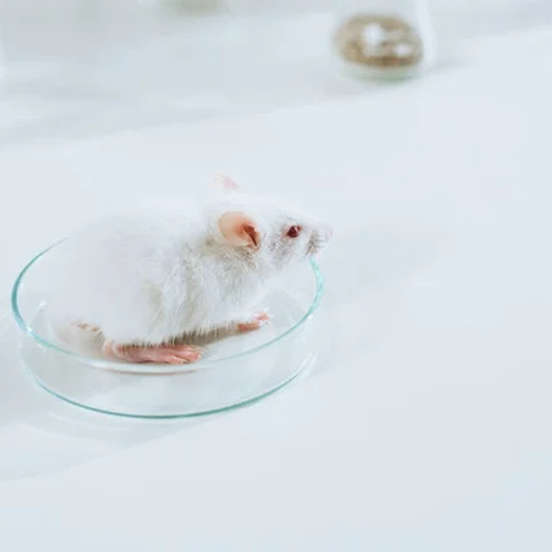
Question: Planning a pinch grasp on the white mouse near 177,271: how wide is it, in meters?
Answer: 0.046 meters.

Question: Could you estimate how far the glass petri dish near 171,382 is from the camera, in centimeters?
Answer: 48.8 centimeters.

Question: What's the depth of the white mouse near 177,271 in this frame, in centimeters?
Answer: 48.4 centimeters.

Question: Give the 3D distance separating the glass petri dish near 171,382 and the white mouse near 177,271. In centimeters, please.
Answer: 3.3 centimeters.

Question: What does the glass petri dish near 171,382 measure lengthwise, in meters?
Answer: 0.086 meters.

